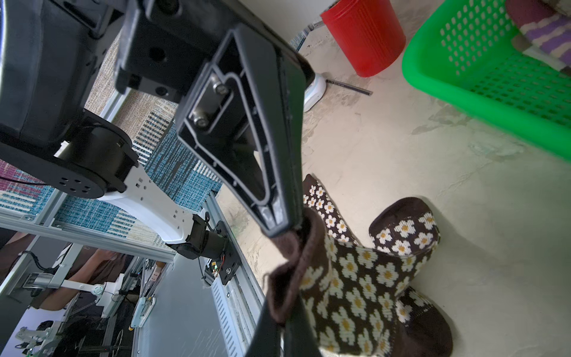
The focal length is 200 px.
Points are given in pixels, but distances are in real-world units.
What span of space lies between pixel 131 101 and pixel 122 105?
0.089 ft

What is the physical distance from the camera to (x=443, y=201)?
24.9cm

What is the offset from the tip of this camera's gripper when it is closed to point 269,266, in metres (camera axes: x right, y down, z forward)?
(-0.026, 0.123, 0.324)

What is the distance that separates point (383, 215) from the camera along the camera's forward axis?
0.930ft

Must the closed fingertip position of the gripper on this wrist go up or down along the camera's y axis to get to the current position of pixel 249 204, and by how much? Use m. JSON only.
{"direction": "up", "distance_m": 0.039}

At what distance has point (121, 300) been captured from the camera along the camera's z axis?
1.128 m

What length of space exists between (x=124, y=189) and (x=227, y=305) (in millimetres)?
322

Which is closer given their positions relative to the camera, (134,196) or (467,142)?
(467,142)

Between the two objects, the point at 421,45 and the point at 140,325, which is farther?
the point at 140,325

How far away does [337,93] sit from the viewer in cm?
49.4

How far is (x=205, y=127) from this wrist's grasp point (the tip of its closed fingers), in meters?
0.089

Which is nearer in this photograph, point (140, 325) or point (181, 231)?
point (181, 231)

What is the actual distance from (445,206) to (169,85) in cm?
30.7

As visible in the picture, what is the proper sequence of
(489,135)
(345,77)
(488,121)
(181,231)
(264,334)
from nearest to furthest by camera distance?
(264,334) < (488,121) < (489,135) < (181,231) < (345,77)

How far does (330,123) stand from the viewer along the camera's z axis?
1.527ft

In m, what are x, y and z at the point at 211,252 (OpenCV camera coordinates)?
(-0.185, 0.185, 0.531)

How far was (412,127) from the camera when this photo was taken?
0.318m

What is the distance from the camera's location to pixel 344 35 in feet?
1.246

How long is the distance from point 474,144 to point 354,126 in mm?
191

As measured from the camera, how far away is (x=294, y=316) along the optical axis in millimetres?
70

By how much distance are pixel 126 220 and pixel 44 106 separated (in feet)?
2.083

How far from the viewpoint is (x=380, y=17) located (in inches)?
14.00

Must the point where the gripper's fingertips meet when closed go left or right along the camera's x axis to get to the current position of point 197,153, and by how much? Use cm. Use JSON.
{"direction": "left", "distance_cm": 4.6}

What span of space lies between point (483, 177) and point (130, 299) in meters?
1.608

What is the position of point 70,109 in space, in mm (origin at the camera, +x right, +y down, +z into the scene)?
(-216, -65, 205)

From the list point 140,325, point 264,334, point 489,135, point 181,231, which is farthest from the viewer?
point 140,325

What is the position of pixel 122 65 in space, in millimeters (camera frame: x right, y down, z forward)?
(-73, -48, 91)
